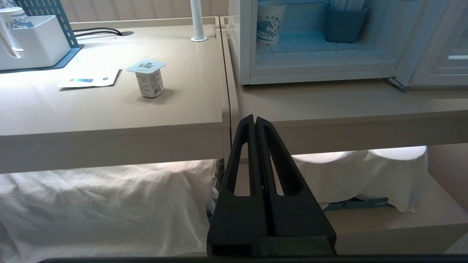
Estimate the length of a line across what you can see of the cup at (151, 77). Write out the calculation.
True span: about 7.9 cm
Edge pixels: (142, 60), (161, 93)
Apparent span = sqrt((161 - 142)^2 + (93 - 60)^2) = 38 px
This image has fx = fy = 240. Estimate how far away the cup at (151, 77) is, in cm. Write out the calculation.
Depth = focal length * true span / apparent span = 240 * 7.9 / 38 = 49.9 cm
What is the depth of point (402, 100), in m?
0.500
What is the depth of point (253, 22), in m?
0.447
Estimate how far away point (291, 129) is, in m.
0.470
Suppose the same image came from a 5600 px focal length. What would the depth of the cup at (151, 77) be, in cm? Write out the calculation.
Depth = focal length * true span / apparent span = 5600 * 7.9 / 38 = 1164.2 cm
